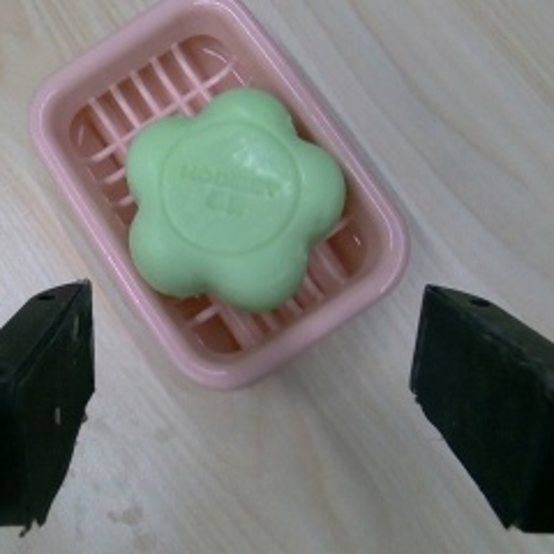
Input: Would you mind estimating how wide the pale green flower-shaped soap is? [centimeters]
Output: 5.8
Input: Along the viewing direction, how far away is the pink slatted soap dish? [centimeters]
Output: 17.6
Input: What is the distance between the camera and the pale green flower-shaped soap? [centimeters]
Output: 13.8
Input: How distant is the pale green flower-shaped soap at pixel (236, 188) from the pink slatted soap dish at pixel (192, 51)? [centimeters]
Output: 6.8
